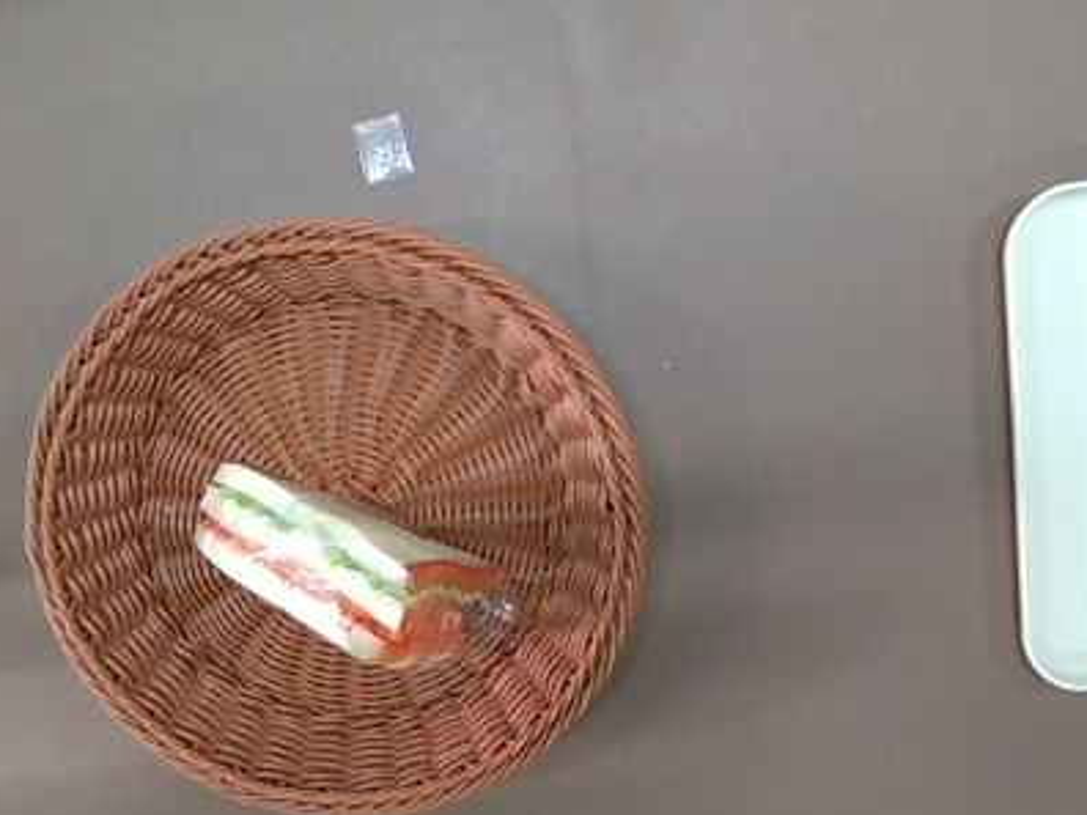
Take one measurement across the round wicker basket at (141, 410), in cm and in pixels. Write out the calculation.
True span ≈ 29.7 cm
Edges: (26, 518), (646, 518)
Span in the image = 646 - 26 = 620 px
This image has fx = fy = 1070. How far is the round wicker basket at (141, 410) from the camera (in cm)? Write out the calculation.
Distance from the camera = focal length · true span / span in the image = 1070 · 29.7 / 620 = 51.3 cm
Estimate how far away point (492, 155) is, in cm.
52.8
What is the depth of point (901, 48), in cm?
51.8
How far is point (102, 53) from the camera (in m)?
0.520
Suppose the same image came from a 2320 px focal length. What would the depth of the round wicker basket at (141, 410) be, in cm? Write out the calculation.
Distance from the camera = focal length · true span / span in the image = 2320 · 29.7 / 620 = 111.1 cm
